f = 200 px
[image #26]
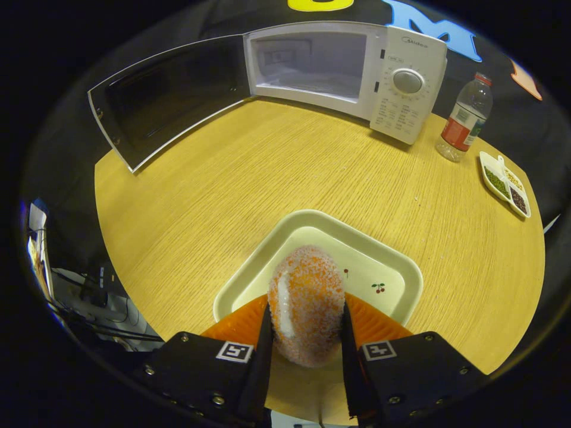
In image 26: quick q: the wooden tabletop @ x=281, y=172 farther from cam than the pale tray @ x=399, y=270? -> Yes
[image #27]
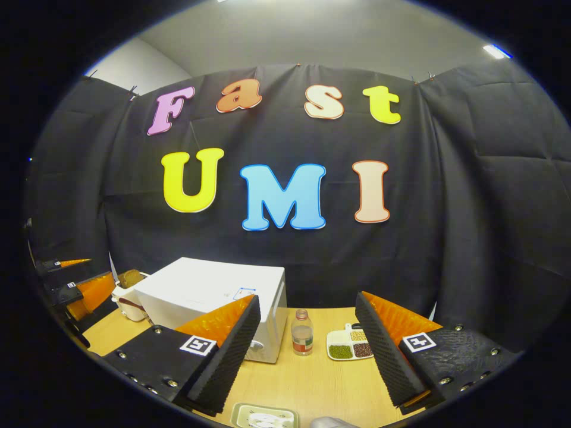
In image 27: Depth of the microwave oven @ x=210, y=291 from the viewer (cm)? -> It's about 42.7 centimeters away.
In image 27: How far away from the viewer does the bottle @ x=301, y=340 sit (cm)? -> 41.2 centimeters or so.
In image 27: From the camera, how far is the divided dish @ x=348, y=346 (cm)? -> The camera is 44.1 centimeters from the divided dish @ x=348, y=346.
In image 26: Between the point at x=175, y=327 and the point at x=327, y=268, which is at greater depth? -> My answer is the point at x=175, y=327.
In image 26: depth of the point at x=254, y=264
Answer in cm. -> The camera is 17.6 centimeters from the point at x=254, y=264.
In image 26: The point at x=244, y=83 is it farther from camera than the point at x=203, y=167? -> Yes
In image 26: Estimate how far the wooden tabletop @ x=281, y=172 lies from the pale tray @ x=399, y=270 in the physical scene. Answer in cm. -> Somewhere around 20.1 centimeters.
